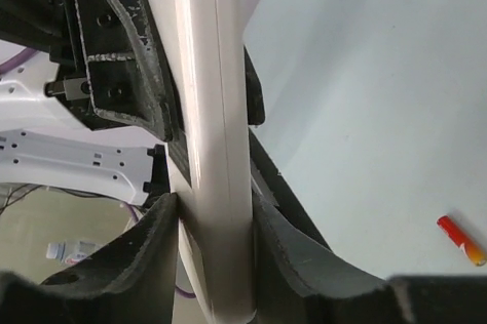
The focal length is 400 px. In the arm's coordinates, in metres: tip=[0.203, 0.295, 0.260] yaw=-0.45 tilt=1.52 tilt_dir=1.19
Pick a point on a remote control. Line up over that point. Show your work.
Remote control: pixel (208, 90)
Spot straight below the gripper: (215, 199)
Gap right in the picture: about 0.050 m
Gap up in the picture: about -0.002 m
Picture right, in the arm's axes = (cos(yaw), sin(yaw)) = (cos(-0.45), sin(-0.45)) = (0.900, -0.435)
Picture up, in the arm's axes = (-sin(yaw), cos(yaw)) = (0.435, 0.900)
Move = gap right * picture right + gap up * picture up = 0.050 * (0.900, -0.435) + (-0.002) * (0.435, 0.900) = (0.044, -0.024) m
New position = tip + move = (0.203, 0.295) + (0.044, -0.024) = (0.247, 0.271) m
Distance to move = sqrt(0.044^2 + (-0.024)^2) = 0.050 m
Already lined up (within 0.02 m)? 0.050 >= 0.02, so no
